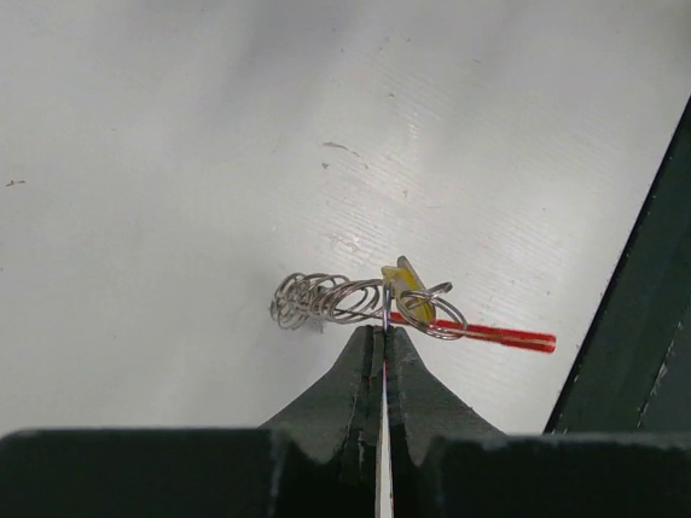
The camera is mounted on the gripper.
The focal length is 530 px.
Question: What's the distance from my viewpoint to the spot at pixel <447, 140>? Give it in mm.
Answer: Around 390 millimetres

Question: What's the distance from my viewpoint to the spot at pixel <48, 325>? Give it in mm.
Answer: Around 365 millimetres

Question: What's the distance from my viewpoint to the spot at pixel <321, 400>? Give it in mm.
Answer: Around 90 millimetres

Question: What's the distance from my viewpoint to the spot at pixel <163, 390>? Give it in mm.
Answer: Around 367 millimetres

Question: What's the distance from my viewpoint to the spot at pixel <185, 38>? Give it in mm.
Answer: Around 384 millimetres

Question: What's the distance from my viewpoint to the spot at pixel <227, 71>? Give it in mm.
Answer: Around 384 millimetres

